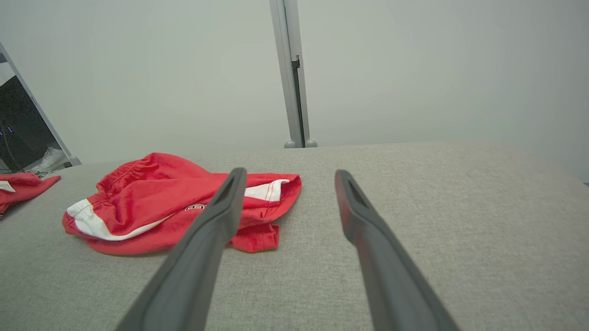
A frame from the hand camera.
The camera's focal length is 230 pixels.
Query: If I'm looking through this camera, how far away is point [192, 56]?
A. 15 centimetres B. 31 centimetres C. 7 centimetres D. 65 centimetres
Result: D.
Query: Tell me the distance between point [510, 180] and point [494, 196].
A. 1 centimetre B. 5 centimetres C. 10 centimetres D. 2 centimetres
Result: B.
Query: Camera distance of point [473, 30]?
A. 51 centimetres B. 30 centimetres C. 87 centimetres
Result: A.
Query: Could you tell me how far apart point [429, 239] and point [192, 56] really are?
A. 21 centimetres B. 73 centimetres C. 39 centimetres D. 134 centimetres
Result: B.
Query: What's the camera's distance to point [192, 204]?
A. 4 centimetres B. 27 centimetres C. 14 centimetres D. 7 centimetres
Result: B.
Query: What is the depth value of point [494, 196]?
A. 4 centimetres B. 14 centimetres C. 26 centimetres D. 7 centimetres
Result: C.
